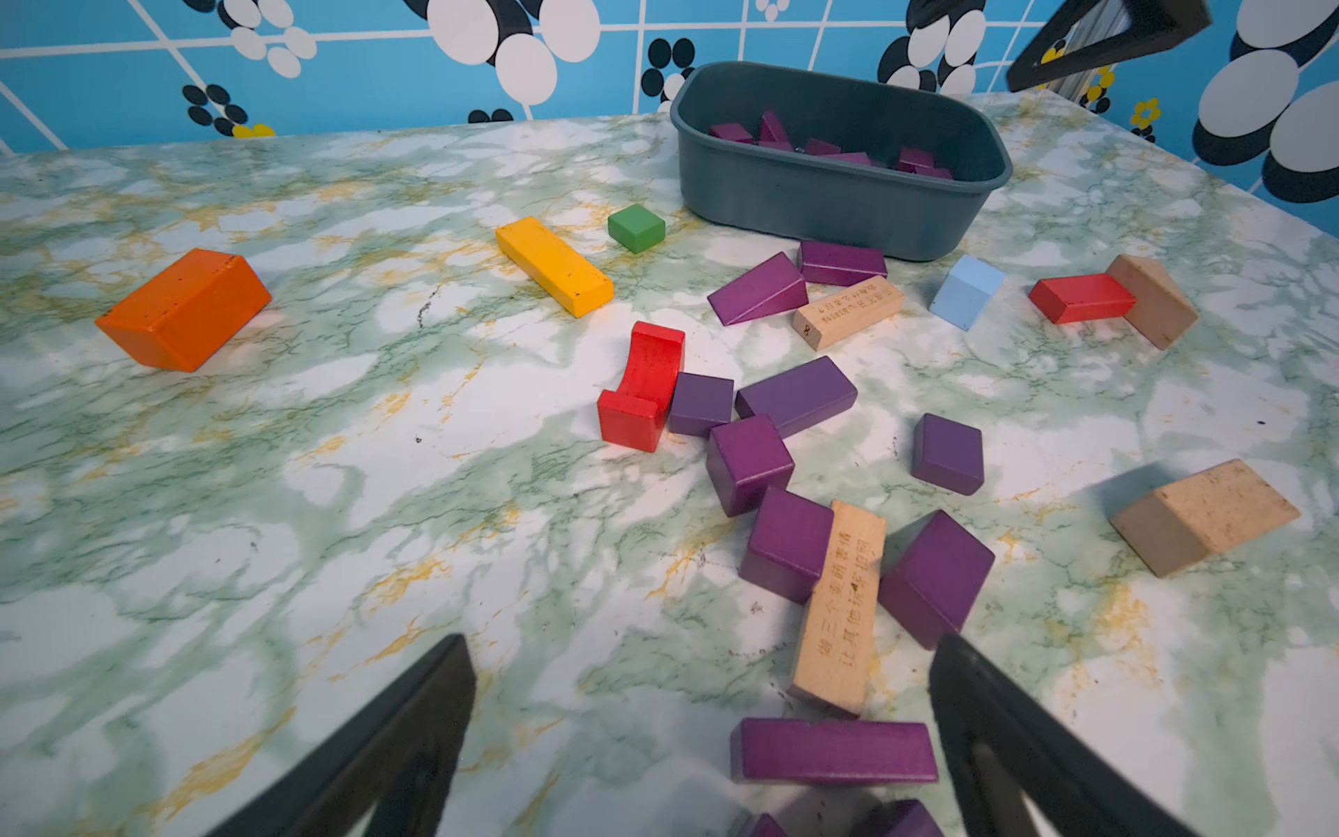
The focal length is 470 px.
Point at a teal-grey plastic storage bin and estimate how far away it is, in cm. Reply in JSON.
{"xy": [818, 210], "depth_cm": 33.8}
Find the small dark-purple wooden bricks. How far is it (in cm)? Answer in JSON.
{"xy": [833, 749], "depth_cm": 14.5}
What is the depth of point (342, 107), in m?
0.415
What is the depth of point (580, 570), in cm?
20.0
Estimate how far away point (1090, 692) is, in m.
0.185
